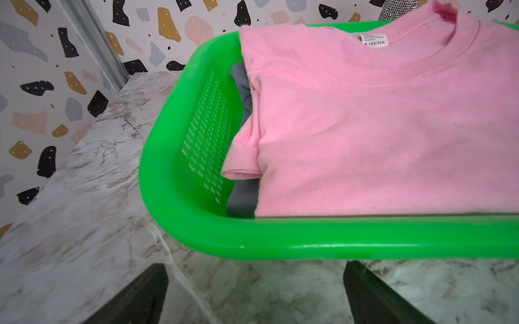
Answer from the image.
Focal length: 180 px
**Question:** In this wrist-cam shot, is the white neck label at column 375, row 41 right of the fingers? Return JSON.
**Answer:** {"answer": true}

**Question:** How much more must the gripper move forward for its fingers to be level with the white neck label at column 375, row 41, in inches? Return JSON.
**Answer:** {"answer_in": 7}

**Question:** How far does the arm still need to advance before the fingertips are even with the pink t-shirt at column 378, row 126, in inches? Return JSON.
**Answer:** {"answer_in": 3}

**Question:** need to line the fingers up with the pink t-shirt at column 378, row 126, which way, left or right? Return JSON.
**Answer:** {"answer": "right"}

